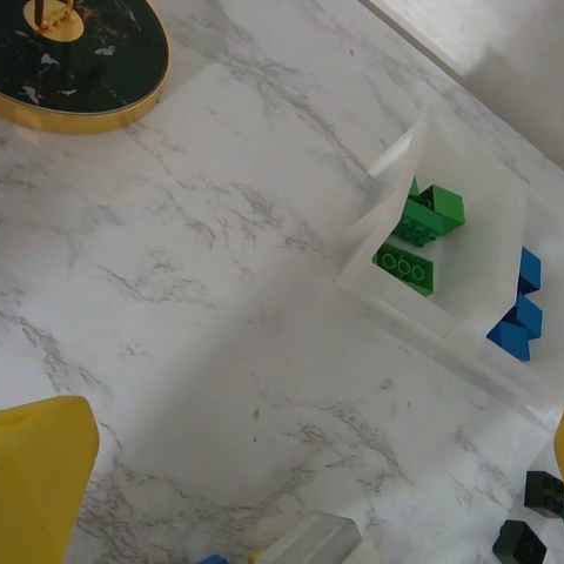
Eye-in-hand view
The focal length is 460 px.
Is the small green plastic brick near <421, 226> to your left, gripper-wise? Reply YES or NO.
NO
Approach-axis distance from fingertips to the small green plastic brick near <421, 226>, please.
Approximately 31.9 cm
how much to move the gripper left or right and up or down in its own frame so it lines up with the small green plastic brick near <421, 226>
Right by 8.3 cm / down by 9.0 cm
